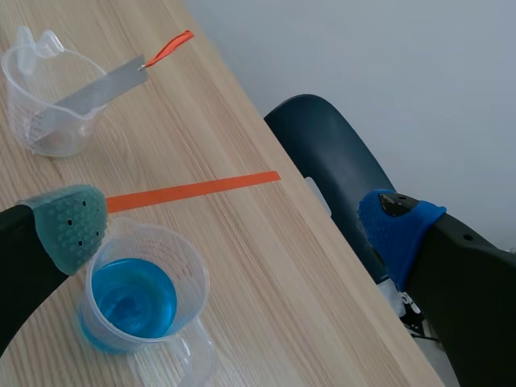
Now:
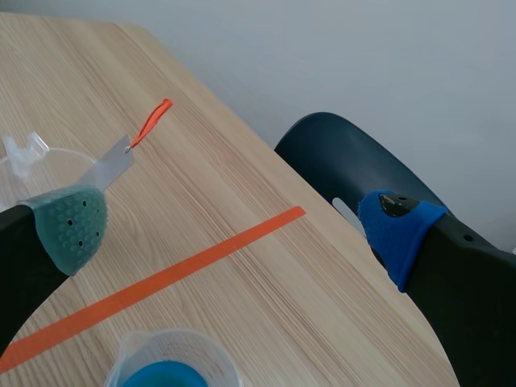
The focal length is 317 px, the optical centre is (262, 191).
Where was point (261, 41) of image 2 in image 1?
[271, 16]
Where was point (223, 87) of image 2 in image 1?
[223, 52]
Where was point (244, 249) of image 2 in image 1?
[221, 194]
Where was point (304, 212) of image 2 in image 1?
[279, 178]
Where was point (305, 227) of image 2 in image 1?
[277, 190]
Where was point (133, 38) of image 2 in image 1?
out of view
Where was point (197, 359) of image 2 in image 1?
[170, 261]
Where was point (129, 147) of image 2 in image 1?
[144, 66]
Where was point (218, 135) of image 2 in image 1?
[215, 90]
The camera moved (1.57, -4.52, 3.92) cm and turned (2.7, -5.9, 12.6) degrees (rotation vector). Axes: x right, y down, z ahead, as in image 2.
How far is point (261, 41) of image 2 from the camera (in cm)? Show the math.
Match in image 1: (271, 16)
Lens distortion: small
With the camera's turn undone = (271, 16) rotated by (-2.7, 5.9, -12.6) degrees = (267, 33)
Shift in y = 33 - 41 = -8 px, too small to triangulate
Depth ~ 96.9 cm
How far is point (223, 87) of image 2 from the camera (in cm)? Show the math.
Match in image 1: (223, 52)
Lens distortion: small
With the camera's turn undone = (223, 52) rotated by (-2.7, 5.9, -12.6) degrees = (229, 79)
Shift in y = 79 - 87 = -8 px, too small to triangulate
Depth ~ 108.7 cm
